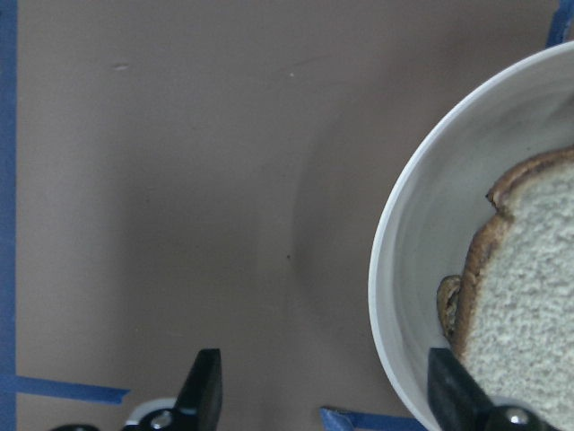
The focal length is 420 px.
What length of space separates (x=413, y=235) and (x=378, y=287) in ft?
0.116

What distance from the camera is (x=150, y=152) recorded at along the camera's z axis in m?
0.191

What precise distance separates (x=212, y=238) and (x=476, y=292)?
120mm

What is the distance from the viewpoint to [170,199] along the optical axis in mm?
196

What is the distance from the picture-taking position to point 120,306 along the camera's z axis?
207 millimetres

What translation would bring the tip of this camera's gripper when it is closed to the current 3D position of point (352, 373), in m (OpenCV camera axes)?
(0.021, 0.024, 0.057)

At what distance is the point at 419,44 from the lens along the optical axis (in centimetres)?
18.3

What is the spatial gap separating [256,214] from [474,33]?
126 millimetres

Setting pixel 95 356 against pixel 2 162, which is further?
pixel 95 356

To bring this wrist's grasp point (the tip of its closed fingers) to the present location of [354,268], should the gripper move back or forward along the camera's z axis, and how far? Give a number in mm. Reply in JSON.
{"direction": "forward", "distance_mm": 44}

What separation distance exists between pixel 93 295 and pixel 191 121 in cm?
9.9

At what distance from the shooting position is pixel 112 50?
18.2 centimetres

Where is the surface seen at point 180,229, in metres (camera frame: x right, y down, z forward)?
(-0.052, 0.006, 0.199)

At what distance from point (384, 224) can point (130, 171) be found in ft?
0.385

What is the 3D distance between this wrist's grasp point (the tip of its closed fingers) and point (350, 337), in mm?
56

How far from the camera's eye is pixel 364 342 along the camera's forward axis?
0.213 m

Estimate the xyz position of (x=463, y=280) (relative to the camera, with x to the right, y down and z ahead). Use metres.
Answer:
(0.075, 0.028, 0.181)

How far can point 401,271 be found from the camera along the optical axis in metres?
0.198

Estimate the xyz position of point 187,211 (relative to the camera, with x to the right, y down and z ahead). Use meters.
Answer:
(-0.048, -0.003, 0.197)

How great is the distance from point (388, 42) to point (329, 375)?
0.540 feet

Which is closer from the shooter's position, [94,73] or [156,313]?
[94,73]

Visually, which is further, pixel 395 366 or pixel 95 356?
pixel 95 356

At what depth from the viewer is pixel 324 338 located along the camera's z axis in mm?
212

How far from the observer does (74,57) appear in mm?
182

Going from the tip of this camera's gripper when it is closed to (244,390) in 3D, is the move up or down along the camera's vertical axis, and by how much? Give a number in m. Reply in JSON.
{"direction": "down", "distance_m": 0.033}
